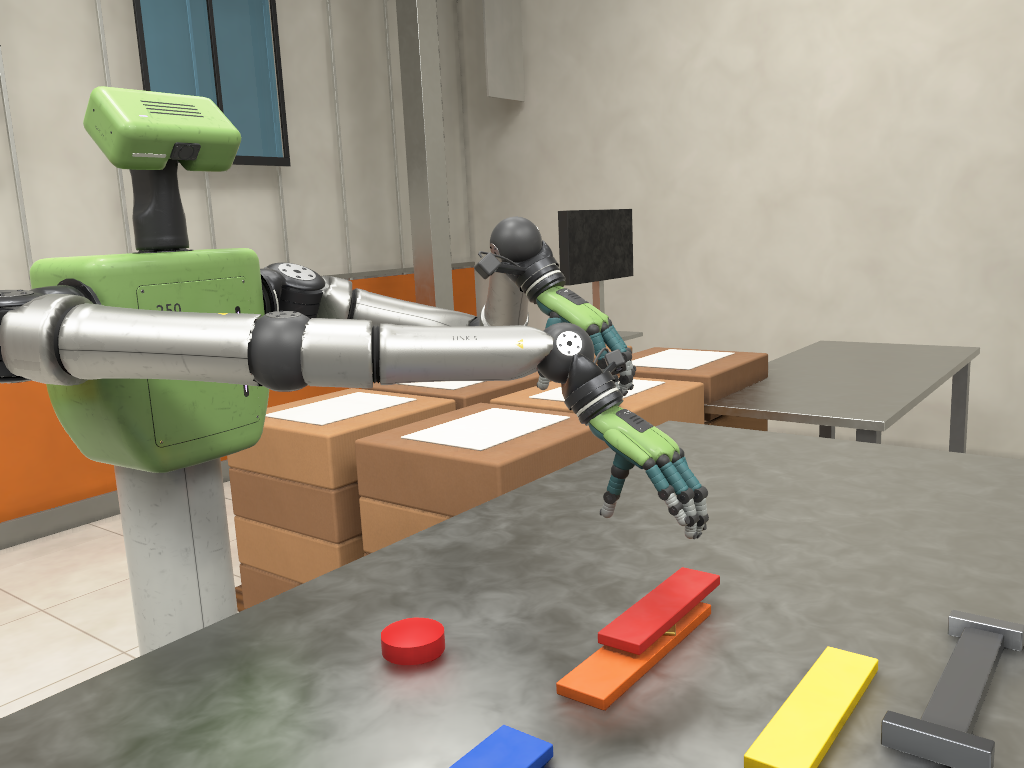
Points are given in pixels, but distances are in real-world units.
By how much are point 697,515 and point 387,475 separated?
1.376 m

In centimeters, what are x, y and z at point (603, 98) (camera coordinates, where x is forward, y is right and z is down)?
(562.8, 60.7, -189.4)

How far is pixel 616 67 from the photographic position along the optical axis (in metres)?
5.532

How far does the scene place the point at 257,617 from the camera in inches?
44.22

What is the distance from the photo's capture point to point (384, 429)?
8.235 feet

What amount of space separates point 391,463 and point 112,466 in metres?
2.758

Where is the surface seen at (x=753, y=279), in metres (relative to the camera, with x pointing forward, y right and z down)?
(5.220, 1.486, -0.643)

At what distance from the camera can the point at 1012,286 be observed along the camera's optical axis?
172.77 inches

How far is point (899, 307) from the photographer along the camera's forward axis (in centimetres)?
473.8

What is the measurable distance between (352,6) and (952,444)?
4.359 metres

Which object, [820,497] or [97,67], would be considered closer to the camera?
[820,497]

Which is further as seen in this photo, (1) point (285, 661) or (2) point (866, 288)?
(2) point (866, 288)

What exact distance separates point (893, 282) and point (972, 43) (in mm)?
1257

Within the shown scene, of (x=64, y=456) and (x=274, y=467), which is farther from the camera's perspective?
(x=64, y=456)

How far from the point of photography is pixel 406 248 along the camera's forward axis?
19.683ft

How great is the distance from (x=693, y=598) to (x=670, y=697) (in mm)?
178

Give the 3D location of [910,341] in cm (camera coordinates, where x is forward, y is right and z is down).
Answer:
(473.4, 222.4, -23.7)

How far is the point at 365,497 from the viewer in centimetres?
230.1

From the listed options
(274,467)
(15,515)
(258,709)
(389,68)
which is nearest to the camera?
(258,709)

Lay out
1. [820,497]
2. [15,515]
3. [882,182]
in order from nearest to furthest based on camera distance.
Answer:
[820,497]
[15,515]
[882,182]

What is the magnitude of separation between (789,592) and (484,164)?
18.264ft

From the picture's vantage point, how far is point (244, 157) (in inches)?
185.84

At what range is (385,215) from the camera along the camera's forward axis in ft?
19.080
